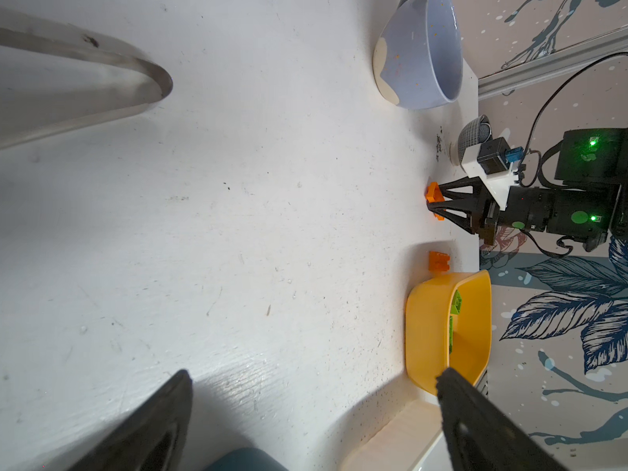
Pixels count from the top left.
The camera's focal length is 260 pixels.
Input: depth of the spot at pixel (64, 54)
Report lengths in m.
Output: 0.130
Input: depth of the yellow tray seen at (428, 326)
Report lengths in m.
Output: 0.357
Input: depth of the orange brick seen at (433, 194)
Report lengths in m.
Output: 0.438
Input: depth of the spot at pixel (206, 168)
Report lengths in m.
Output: 0.182
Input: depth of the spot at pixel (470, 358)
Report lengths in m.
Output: 0.484
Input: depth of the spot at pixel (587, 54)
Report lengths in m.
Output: 0.574
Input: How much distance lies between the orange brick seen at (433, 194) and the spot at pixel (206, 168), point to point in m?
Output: 0.374
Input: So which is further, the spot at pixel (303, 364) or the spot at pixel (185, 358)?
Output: spot at pixel (303, 364)
